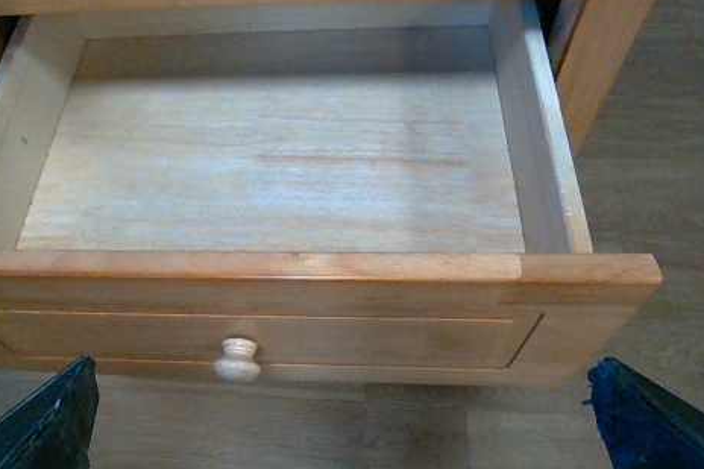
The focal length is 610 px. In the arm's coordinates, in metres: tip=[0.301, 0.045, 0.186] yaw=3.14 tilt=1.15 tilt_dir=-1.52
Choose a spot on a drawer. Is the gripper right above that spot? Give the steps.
Drawer: pixel (331, 184)
Going straight down, the gripper lands: below the image
Gap right in the image ≈ -0.002 m
Gap up in the image ≈ 0.227 m
Image right, in the arm's axes = (cos(yaw), sin(yaw)) = (cos(3.14), sin(3.14)) = (-1.000, 0.002)
Image up, in the arm's axes = (-sin(yaw), cos(yaw)) = (-0.002, -1.000)
Move = gap right × image right + gap up × image up = -0.002 × (-1.000, 0.002) + 0.227 × (-0.002, -1.000) = (0.002, -0.227) m
New position = tip + move = (0.301, 0.045) + (0.002, -0.227) = (0.303, -0.182) m
Distance to move = √(0.002² + (-0.227)²) = 0.227 m
Lined up (within 0.02 m)? 0.227 ≥ 0.02, so no
